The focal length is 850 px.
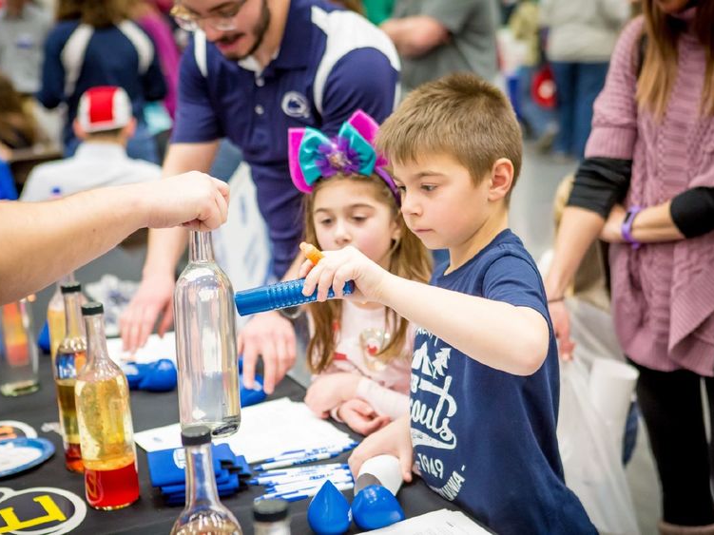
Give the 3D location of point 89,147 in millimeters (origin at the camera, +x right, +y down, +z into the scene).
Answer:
(-1142, -512, 3638)

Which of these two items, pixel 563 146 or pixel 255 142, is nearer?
pixel 255 142

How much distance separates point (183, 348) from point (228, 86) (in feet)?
3.31

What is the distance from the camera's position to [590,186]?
2.03m

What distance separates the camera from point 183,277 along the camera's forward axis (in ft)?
4.16

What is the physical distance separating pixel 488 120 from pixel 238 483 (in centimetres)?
70

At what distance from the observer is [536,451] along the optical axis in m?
1.32

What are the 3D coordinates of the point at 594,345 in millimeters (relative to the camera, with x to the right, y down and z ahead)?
(688, 226, 2486)

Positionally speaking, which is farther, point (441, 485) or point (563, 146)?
point (563, 146)

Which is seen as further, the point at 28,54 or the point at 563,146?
the point at 563,146

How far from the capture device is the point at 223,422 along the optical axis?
4.37ft

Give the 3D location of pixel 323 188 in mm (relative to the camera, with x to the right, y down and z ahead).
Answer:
(-71, -169, 1826)

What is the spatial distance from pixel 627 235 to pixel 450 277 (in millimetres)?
676

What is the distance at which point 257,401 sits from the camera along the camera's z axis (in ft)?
5.58

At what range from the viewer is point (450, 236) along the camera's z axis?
4.54 feet

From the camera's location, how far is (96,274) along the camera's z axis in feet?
8.88

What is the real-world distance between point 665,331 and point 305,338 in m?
0.83

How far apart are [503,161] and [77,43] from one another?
134 inches

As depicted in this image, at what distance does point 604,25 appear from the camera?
18.4 feet

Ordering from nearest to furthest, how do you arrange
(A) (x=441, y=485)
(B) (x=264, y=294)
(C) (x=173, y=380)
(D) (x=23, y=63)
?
(B) (x=264, y=294) < (A) (x=441, y=485) < (C) (x=173, y=380) < (D) (x=23, y=63)

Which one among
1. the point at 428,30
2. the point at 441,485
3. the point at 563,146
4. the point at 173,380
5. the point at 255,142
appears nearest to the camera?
the point at 441,485

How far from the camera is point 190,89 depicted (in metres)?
2.24

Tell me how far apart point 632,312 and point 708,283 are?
0.21 m
